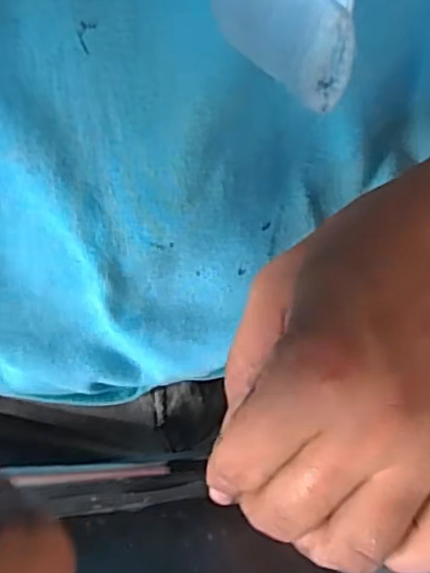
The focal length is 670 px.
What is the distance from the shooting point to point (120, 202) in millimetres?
213

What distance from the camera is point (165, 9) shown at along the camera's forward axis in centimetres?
18.1

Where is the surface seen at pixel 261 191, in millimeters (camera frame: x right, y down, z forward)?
(16, -33, 236)

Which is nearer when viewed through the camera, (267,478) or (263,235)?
(267,478)

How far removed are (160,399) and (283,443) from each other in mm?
100

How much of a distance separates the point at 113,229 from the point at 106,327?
0.04 m

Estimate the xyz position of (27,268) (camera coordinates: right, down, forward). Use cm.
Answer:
(-6.3, -0.6, 22.6)

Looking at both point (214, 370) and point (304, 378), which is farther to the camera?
point (214, 370)

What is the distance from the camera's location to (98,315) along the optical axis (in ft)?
0.79

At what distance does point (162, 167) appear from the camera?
21.0 centimetres

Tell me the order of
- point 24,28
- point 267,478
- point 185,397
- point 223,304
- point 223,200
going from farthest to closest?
point 185,397
point 223,304
point 223,200
point 267,478
point 24,28

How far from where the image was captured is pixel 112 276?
228mm

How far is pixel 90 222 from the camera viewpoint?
213mm

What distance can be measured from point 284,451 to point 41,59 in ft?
0.42

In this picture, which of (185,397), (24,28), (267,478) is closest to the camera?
(24,28)

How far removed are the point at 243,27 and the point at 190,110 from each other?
0.05 metres

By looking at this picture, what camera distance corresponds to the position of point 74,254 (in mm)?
222

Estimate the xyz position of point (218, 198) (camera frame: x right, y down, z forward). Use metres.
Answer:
(0.001, -0.029, 0.224)

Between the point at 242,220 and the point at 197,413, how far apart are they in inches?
3.57

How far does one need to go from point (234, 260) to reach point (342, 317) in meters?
0.07

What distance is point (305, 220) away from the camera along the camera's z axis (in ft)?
0.84

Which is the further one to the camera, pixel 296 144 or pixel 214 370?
pixel 214 370

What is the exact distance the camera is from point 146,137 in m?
0.20
